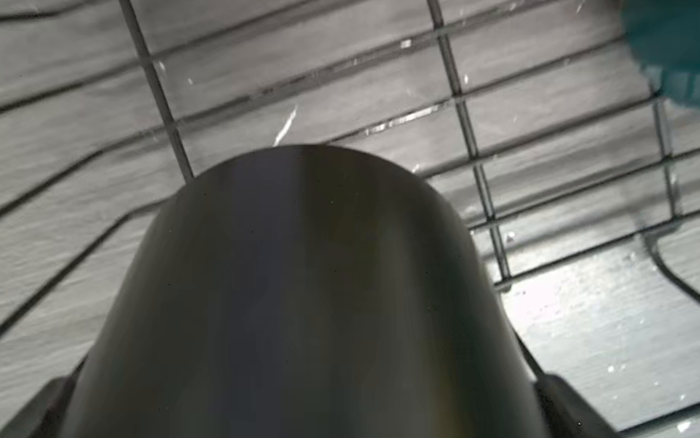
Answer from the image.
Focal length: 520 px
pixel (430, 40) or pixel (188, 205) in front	Pixel (188, 205).
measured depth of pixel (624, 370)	279 mm.
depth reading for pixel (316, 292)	77 mm.
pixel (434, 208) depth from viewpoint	102 mm.
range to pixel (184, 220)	90 mm.
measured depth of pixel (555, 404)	90 mm.
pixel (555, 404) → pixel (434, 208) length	34 mm.
